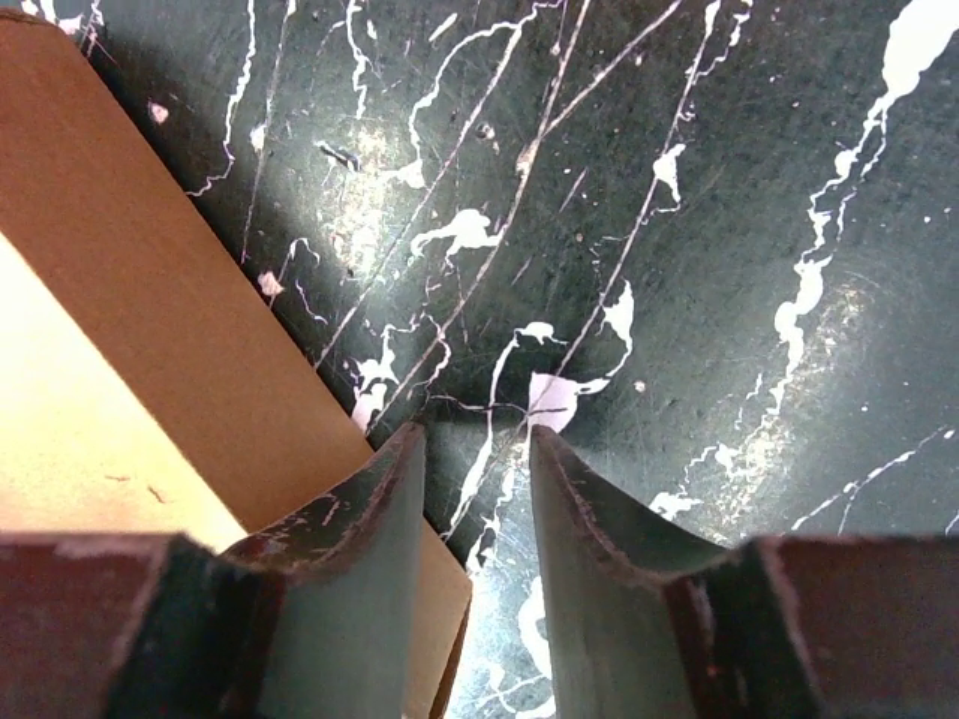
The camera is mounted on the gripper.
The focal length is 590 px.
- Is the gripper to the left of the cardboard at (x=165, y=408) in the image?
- No
